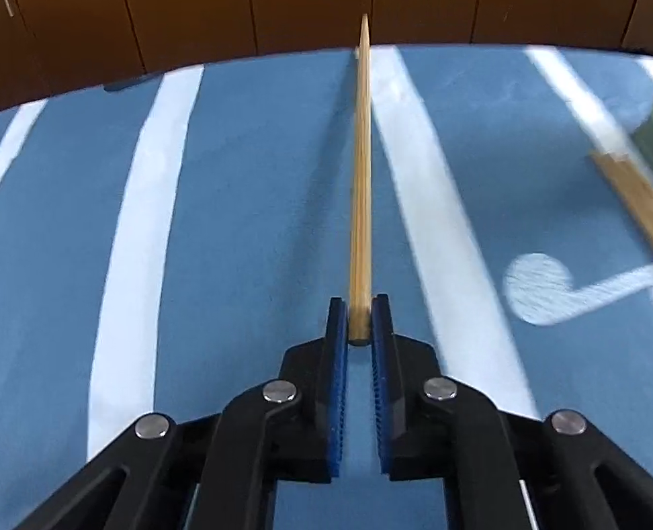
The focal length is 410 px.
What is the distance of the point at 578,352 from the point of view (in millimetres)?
140

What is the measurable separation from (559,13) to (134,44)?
154.2 centimetres

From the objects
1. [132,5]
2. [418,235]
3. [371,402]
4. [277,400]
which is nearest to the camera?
[277,400]

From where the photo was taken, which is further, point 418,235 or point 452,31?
point 452,31

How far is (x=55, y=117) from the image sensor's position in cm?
23.4

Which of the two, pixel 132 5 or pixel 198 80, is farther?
pixel 132 5

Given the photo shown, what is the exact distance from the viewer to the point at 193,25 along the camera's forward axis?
1.073m

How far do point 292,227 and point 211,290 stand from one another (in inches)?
1.74

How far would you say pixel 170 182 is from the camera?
7.67 inches

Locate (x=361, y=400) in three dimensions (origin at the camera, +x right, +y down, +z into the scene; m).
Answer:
(0.011, 0.047, 0.138)

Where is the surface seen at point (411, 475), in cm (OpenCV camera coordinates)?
(1.4, 3.9, 6.7)

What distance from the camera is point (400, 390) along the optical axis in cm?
7.7

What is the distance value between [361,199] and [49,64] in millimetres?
1430

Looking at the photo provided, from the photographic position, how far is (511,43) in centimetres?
129.6

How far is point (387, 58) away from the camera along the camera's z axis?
0.249m

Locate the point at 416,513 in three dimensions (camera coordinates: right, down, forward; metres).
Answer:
(0.027, 0.082, 0.115)

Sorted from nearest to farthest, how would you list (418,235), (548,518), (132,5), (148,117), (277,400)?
(548,518), (277,400), (418,235), (148,117), (132,5)

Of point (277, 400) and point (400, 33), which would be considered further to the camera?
point (400, 33)

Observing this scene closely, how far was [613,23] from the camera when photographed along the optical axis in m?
1.214

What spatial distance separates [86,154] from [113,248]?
8.0cm

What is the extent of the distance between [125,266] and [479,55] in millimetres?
262

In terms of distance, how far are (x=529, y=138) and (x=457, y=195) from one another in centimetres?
6.8

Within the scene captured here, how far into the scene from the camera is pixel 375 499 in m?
0.119
